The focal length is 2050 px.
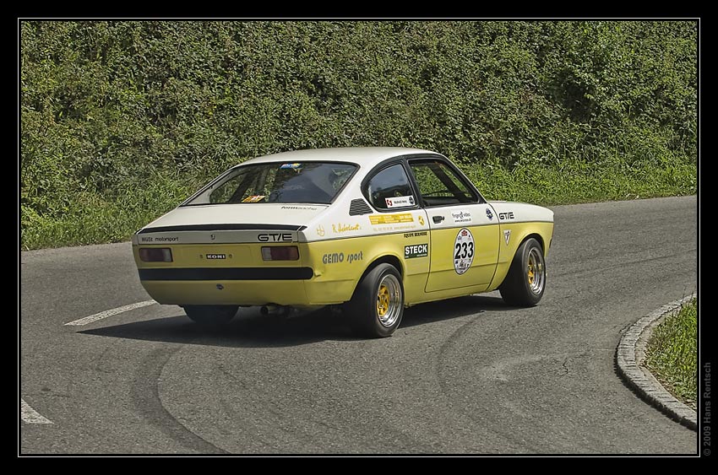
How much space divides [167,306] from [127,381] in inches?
256

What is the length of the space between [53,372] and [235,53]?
30.8 m

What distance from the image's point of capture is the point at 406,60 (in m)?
50.3

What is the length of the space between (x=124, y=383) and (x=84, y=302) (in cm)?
705

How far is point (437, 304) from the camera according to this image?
20983mm

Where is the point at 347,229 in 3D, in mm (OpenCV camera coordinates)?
(-93, -69, 16663)

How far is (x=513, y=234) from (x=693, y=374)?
5.95m

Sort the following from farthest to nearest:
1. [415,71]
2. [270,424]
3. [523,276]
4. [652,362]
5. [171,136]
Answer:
[415,71] > [171,136] > [523,276] > [652,362] > [270,424]

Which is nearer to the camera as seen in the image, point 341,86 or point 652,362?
point 652,362

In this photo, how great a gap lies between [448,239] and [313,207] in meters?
2.23

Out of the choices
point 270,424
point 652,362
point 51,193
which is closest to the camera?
point 270,424

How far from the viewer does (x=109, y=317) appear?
19485 mm

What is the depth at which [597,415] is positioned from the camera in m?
12.6

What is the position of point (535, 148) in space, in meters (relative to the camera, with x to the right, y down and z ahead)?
(4.11, -2.06, 47.64)

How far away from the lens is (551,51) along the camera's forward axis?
5484 cm

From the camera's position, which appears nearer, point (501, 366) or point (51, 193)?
point (501, 366)

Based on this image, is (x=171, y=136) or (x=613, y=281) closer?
(x=613, y=281)

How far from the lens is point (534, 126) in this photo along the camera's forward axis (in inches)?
1939

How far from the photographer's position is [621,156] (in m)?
49.6

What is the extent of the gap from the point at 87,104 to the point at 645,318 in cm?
2253

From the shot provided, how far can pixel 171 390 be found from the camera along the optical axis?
13.7 metres

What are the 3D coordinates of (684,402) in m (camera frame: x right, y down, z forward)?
(2.07, 1.05, 13.03)

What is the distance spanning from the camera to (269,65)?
45.7 m
